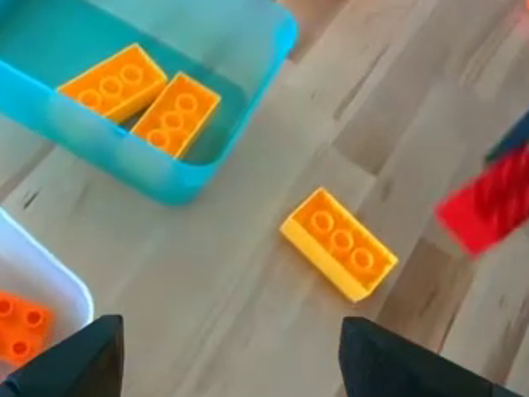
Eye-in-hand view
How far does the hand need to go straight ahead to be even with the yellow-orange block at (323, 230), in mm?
200 mm
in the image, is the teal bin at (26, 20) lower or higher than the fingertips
higher
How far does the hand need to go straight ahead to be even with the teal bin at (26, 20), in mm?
287 mm
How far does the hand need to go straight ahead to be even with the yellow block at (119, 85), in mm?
239 mm
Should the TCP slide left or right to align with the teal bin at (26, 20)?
left
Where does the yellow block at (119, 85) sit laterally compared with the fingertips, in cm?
left by 5.6 cm
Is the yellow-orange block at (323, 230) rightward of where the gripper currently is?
yep
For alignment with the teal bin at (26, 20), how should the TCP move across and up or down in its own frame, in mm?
left by 124 mm; up by 84 mm
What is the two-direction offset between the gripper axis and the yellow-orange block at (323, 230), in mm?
right by 67 mm; down by 38 mm
